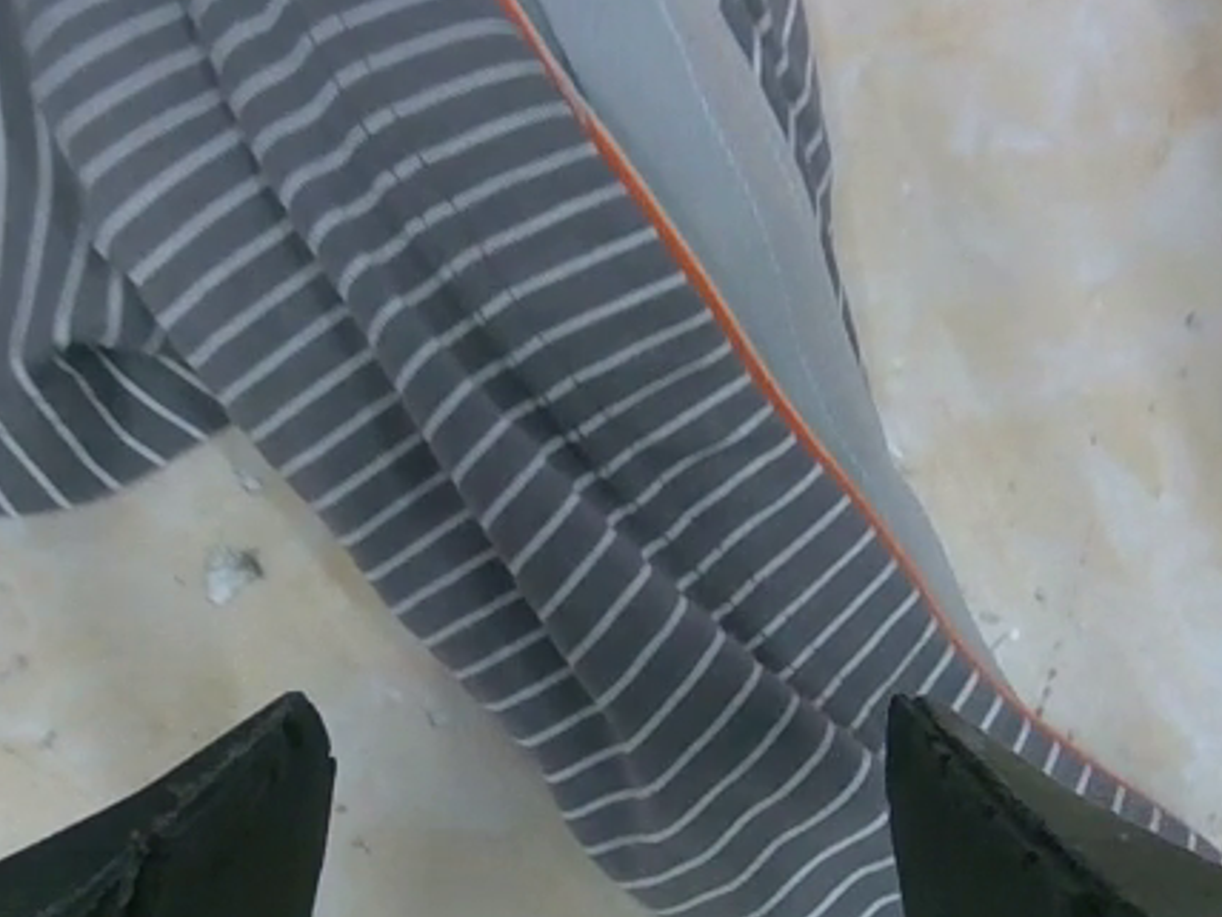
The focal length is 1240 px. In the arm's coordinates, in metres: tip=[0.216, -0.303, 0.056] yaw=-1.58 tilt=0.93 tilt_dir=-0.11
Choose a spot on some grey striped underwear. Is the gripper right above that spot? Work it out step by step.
Grey striped underwear: pixel (161, 164)
Where the gripper would land: (584, 720)
Gap right in the picture ≈ -0.056 m
Gap up in the picture ≈ 0.072 m
Picture right, in the arm's axes = (cos(yaw), sin(yaw)) = (cos(-1.58), sin(-1.58)) = (-0.009, -1.000)
Picture up, in the arm's axes = (-sin(yaw), cos(yaw)) = (1.000, -0.009)
Move = gap right × picture right + gap up × picture up = -0.056 × (-0.009, -1.000) + 0.072 × (1.000, -0.009) = (0.073, 0.055) m
New position = tip + move = (0.216, -0.303) + (0.073, 0.055) = (0.289, -0.248) m
Distance to move = √(0.073² + 0.055²) = 0.091 m
Lined up (within 0.02 m)? 0.091 ≥ 0.02, so no
